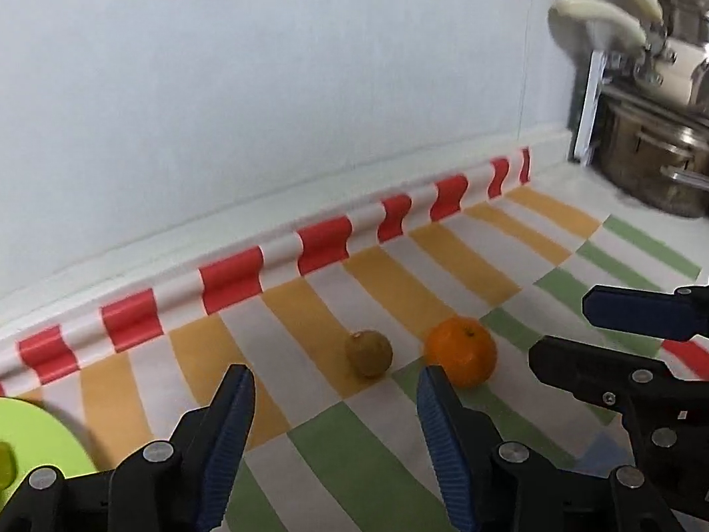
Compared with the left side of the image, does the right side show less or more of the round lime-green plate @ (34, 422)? less
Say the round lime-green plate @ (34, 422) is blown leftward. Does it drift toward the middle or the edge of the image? the edge
